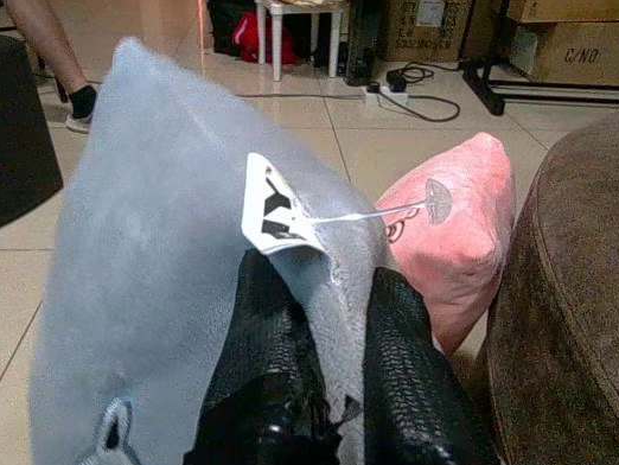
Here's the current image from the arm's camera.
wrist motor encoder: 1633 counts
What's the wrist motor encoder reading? The wrist motor encoder reads 1633 counts.
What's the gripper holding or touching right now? a grey-blue plush cushion
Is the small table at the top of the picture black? No, the small table at the top is white.
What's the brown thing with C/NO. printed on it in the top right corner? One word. box
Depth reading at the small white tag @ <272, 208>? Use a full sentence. The estimated depth of the small white tag @ <272, 208> from the camera is 7.3 cm.
